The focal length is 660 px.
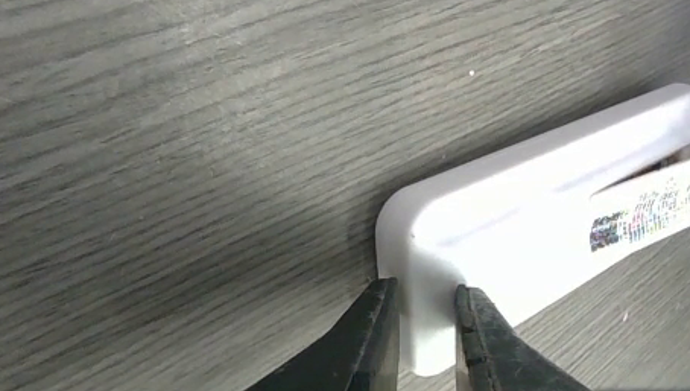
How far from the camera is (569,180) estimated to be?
0.164 meters

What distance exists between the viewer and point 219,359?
139 mm

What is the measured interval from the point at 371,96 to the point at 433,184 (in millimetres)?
26

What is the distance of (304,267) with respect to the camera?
0.145m

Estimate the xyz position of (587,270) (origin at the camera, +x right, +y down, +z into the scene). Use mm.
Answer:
(66, 20, 172)

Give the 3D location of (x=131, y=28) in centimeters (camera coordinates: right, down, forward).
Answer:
(-3.3, -2.6, 10.9)

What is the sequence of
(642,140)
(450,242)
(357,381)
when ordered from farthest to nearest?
1. (642,140)
2. (450,242)
3. (357,381)

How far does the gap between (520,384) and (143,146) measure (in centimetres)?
7.3

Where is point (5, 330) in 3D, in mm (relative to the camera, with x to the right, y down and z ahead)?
(-54, 22, 112)

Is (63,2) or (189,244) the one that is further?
(189,244)

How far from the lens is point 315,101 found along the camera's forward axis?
13.3cm

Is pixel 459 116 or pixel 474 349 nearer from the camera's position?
pixel 474 349

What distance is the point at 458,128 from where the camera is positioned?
0.160 meters

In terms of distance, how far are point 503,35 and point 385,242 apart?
59 mm

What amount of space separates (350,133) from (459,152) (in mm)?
35

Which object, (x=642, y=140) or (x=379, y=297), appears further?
(x=642, y=140)

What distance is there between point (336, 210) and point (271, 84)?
0.033m

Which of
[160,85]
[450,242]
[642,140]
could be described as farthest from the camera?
[642,140]

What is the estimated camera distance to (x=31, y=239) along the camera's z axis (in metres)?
0.110

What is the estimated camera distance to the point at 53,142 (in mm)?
108

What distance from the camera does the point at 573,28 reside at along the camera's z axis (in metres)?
0.174

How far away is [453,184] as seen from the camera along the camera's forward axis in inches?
5.91

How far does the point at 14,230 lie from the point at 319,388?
5.6cm
